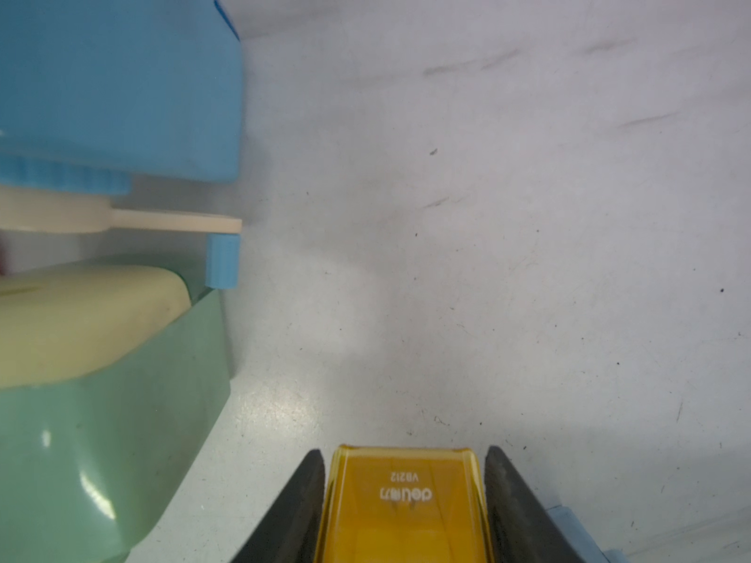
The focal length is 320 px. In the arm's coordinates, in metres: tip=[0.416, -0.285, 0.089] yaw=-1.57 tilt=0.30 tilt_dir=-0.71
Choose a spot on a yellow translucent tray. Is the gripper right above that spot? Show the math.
Yellow translucent tray: at (404, 506)
Where the gripper would land: (392, 462)
Offset right in the image ≈ -0.002 m
Offset up in the image ≈ 0.007 m (measured parallel to the ground, though from here the point appears below the landing spot)
Image right, in the arm's axes = (cos(yaw), sin(yaw)) = (cos(-1.57), sin(-1.57)) = (0.001, -1.000)
Image up, in the arm's axes = (-sin(yaw), cos(yaw)) = (1.000, 0.001)
Move = offset right × image right + offset up × image up = -0.002 × (0.001, -1.000) + 0.007 × (1.000, 0.001) = (0.007, 0.002) m
Goal = tip + move = (0.416, -0.285) + (0.007, 0.002) = (0.423, -0.283) m
Length of the move = √(0.007² + 0.002²) = 0.007 m
Lined up (within 0.02 m)? 0.007 < 0.02, so yes
